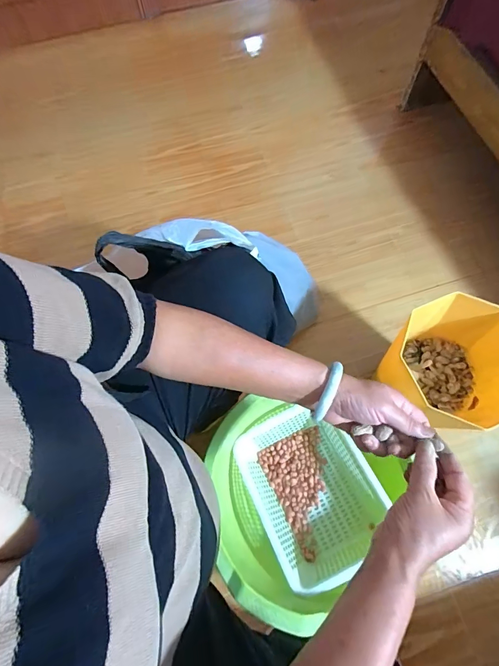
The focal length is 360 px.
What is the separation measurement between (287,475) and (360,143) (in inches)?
37.91

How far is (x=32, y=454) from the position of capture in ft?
0.704

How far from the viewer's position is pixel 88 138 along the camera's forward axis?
3.659 ft

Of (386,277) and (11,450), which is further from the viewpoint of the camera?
(386,277)

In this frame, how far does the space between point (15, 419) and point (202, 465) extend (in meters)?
0.297

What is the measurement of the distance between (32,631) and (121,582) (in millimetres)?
57

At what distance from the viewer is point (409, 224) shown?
986mm

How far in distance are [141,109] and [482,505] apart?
1444mm

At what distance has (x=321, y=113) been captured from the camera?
3.671ft

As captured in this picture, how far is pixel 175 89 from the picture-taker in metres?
1.196

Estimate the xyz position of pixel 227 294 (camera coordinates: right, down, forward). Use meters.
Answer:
(-0.030, -0.052, 0.485)

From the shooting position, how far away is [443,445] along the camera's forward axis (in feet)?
1.230

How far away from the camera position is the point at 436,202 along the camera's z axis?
105.6 centimetres

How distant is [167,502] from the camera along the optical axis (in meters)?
0.341

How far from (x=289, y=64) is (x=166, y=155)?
0.567 meters

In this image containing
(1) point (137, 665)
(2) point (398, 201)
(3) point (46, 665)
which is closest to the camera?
(3) point (46, 665)

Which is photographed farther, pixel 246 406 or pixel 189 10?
pixel 189 10

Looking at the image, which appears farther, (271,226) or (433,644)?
(271,226)

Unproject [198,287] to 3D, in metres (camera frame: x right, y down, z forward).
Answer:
(-0.068, -0.060, 0.479)

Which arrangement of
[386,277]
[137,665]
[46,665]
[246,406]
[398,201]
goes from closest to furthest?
[46,665] < [137,665] < [246,406] < [386,277] < [398,201]

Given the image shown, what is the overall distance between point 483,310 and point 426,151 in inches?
27.84

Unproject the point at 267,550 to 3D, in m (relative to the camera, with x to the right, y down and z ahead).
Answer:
(0.035, 0.423, 0.693)

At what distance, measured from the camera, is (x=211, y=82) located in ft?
3.880
